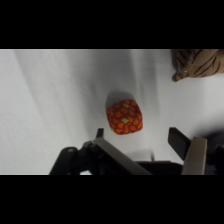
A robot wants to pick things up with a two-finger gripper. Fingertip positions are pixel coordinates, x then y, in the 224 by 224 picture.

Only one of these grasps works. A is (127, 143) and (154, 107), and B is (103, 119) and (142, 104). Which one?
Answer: B

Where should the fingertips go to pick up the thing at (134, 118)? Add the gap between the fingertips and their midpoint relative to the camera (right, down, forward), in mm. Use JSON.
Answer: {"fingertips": [[102, 121], [145, 111]], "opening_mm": 84, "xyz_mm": [21, 5, 226]}

